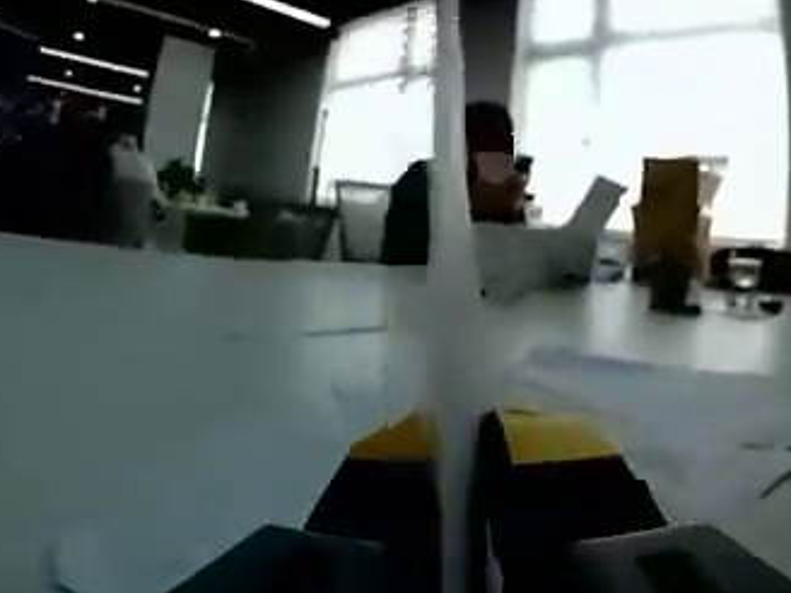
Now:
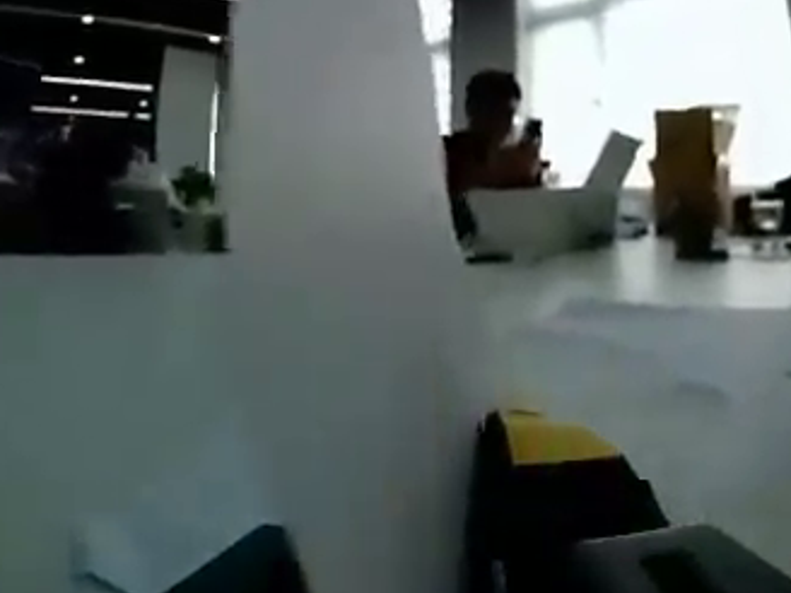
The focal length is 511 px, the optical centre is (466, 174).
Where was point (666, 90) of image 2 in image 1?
[656, 137]
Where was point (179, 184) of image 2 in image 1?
[164, 176]
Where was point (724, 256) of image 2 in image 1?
[697, 311]
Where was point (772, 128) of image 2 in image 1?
[757, 185]
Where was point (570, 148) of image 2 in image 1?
[555, 186]
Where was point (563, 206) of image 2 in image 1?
[542, 244]
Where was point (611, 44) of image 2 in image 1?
[607, 85]
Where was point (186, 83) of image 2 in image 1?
[182, 74]
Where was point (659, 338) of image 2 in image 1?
[624, 395]
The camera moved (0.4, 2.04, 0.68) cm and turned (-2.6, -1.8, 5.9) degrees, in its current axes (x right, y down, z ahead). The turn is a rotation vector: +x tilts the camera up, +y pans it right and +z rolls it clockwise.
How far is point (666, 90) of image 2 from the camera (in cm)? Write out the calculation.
In image 1: (656, 137)
Lens distortion: too large to triangulate
Depth by eye ≈ 257.3 cm
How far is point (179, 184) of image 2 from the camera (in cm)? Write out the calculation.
In image 1: (164, 176)
Lens distortion: too large to triangulate
Depth by eye ≈ 336.5 cm
